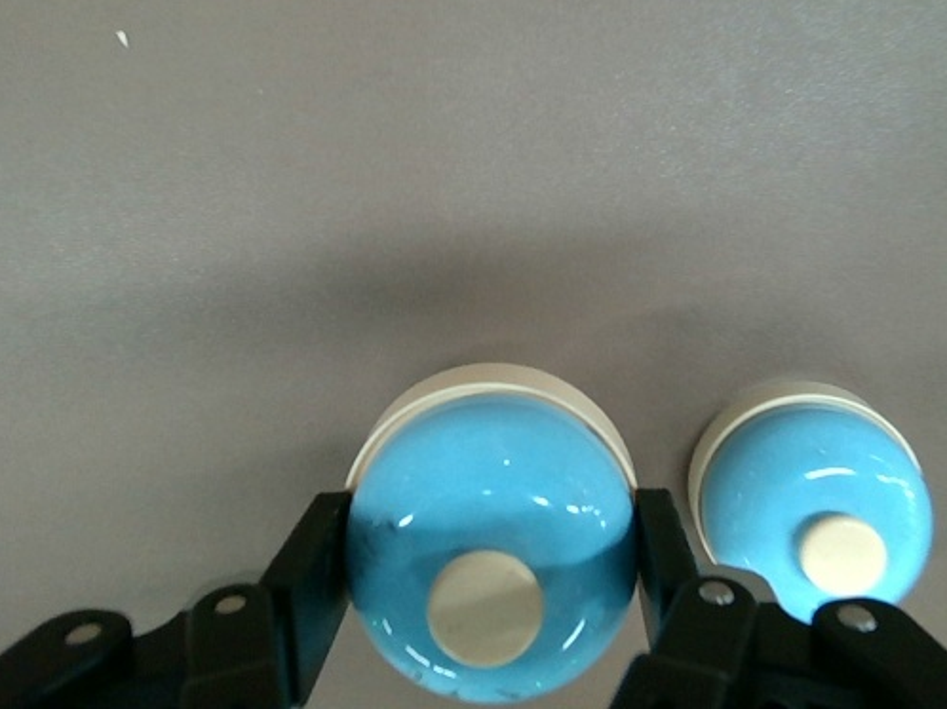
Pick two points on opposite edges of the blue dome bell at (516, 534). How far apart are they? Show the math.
Real size: about 5.2 cm
Endpoints: (348, 534), (632, 534)
Apparent size = 632 - 348 = 284 px
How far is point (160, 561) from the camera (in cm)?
23.3
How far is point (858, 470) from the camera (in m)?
0.182
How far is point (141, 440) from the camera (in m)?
0.229
